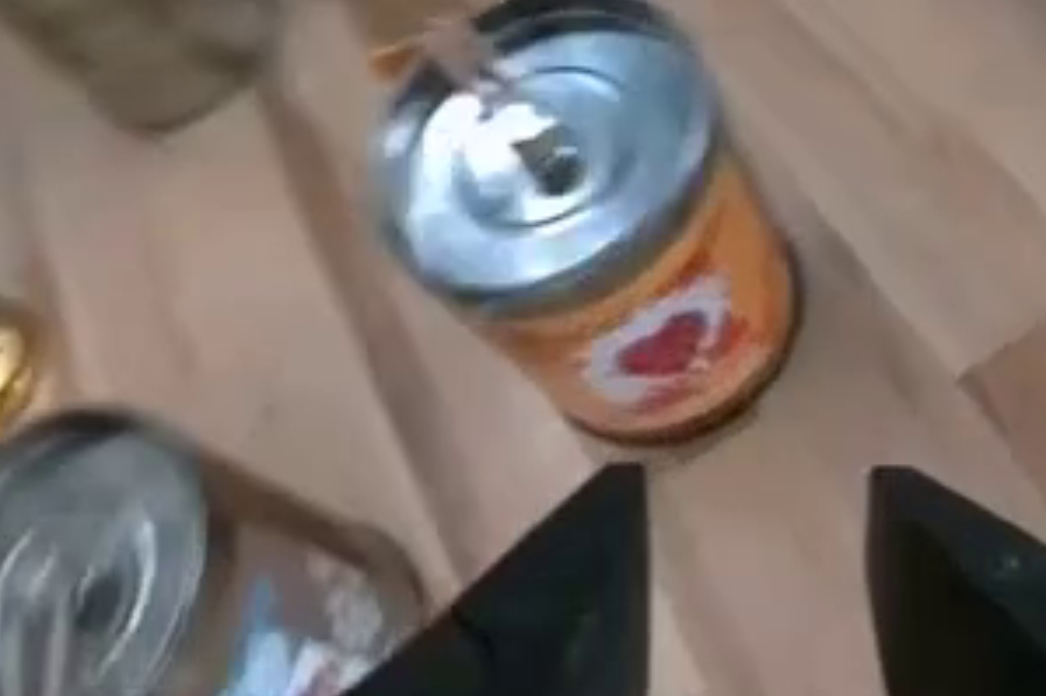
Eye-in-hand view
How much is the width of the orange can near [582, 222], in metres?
0.067 m
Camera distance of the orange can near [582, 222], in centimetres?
22.1 cm
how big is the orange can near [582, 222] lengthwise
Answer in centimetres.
11.4 cm
